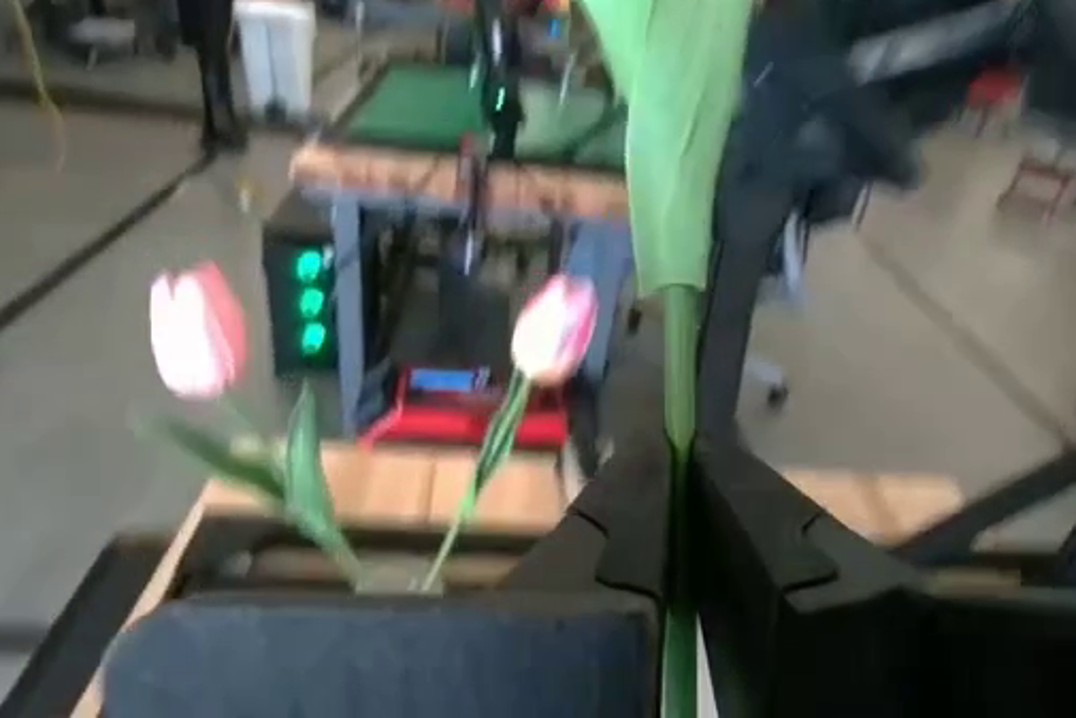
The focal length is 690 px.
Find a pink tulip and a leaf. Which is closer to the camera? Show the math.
Pink tulip: at (197, 322), depth ≈ 26.3 cm
Leaf: at (239, 465), depth ≈ 31.1 cm
Compare the depths: 26.3 < 31.1
Closer: pink tulip
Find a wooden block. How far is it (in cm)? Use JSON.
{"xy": [518, 508], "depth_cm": 62.9}
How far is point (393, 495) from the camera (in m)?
0.62
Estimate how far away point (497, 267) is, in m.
2.60
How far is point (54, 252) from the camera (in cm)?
249.5
